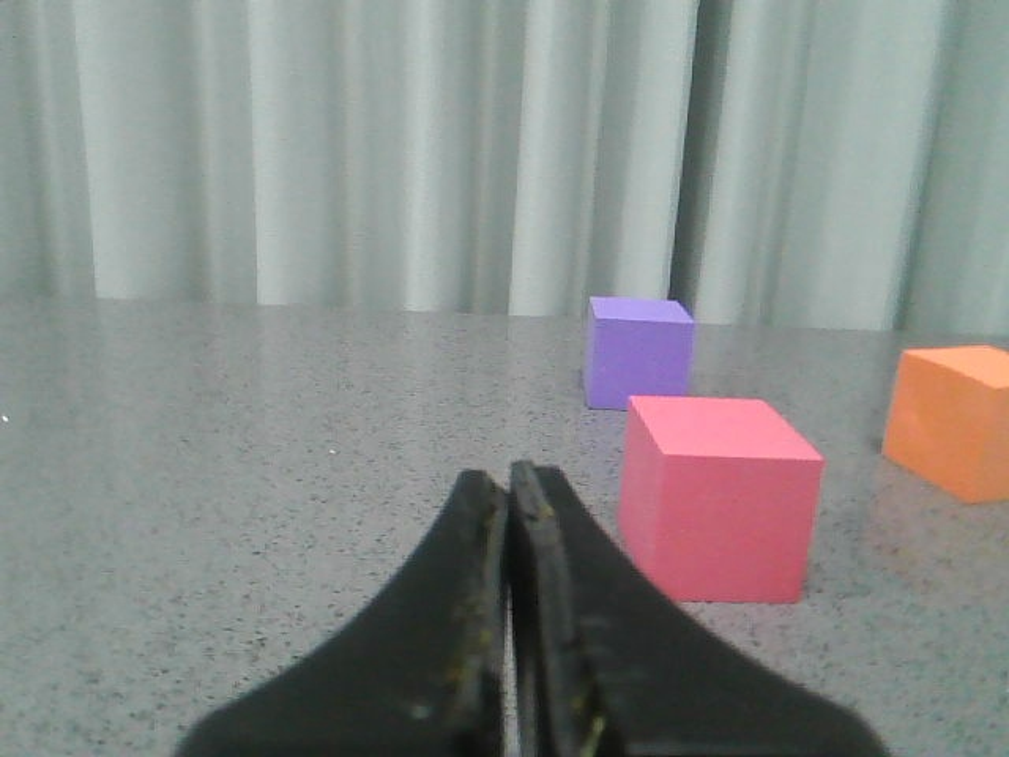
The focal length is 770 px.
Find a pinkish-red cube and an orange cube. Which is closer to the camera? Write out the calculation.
Pinkish-red cube: at (719, 489), depth ≈ 28.5 cm
Orange cube: at (948, 429), depth ≈ 40.0 cm
Compare the depths: 28.5 < 40.0
Closer to the camera: pinkish-red cube
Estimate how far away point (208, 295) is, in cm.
73.2
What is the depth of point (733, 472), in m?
0.282
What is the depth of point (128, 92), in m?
0.655
